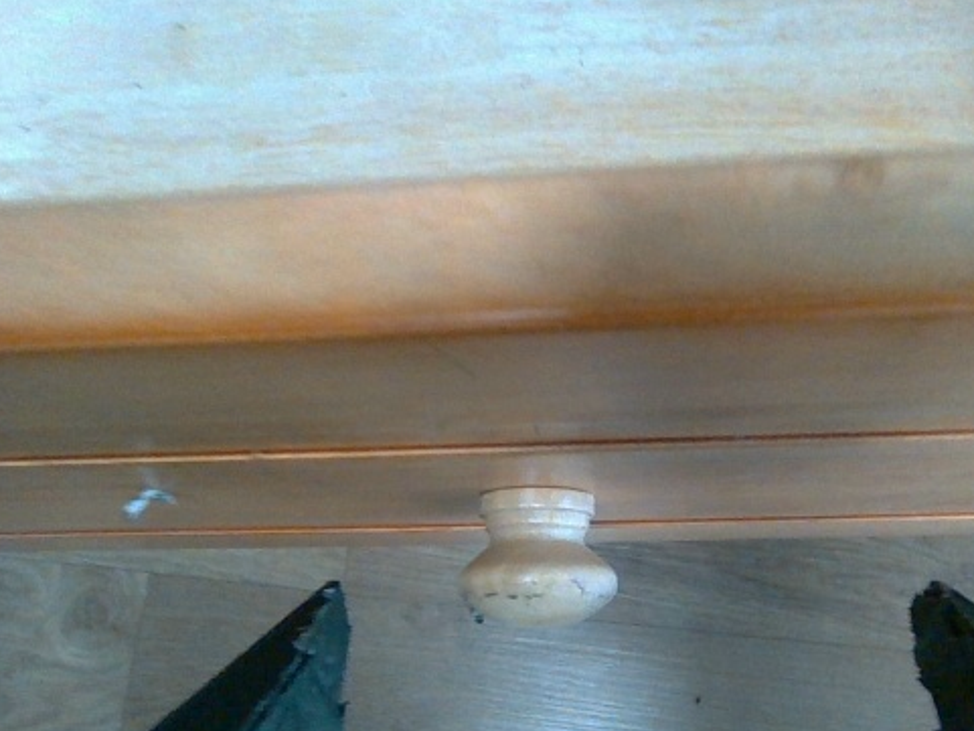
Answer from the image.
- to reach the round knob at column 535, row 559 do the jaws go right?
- No.
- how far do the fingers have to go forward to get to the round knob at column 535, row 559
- 1.7 cm along the approach axis.
